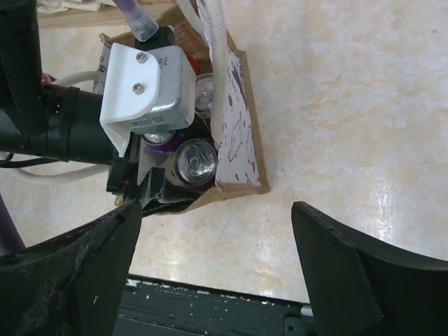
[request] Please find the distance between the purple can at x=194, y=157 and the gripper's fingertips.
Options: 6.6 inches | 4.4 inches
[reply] 6.6 inches
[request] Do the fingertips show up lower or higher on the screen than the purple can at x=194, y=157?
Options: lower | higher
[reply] lower
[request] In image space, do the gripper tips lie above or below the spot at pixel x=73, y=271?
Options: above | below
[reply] above
